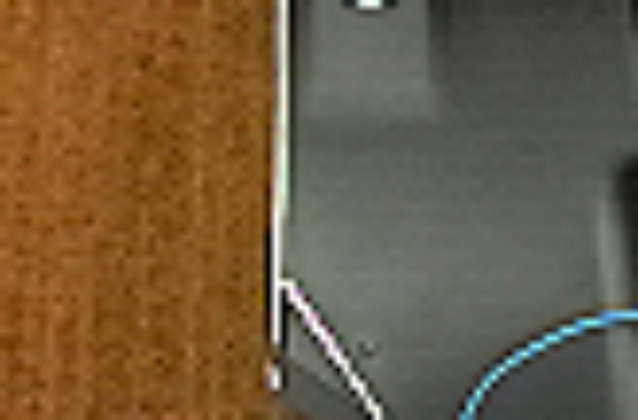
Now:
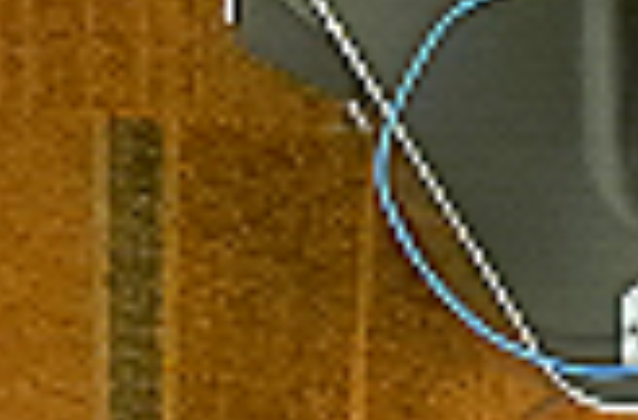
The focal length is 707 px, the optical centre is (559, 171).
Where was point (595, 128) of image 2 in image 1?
out of view
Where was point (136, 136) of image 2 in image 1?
out of view
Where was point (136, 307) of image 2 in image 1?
out of view
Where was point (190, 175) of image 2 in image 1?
out of view
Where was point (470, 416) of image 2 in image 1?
out of view
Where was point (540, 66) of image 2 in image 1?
[577, 415]
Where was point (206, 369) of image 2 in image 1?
out of view
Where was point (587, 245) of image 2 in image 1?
out of view
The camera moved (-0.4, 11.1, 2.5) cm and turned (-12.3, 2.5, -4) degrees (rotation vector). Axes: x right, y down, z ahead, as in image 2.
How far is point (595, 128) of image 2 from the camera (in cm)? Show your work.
Same point in image 1: out of view, so can't triangulate
Depth ≈ 40.8 cm
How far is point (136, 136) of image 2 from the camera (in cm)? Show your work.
Same point in image 1: out of view, so can't triangulate
Depth ≈ 63.8 cm
